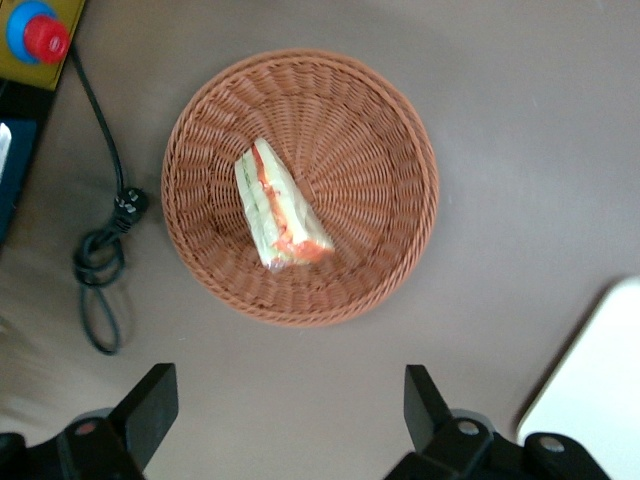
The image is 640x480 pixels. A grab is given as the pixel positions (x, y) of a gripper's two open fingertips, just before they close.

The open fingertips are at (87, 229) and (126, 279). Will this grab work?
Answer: Yes

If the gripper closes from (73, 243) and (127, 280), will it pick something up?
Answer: Yes

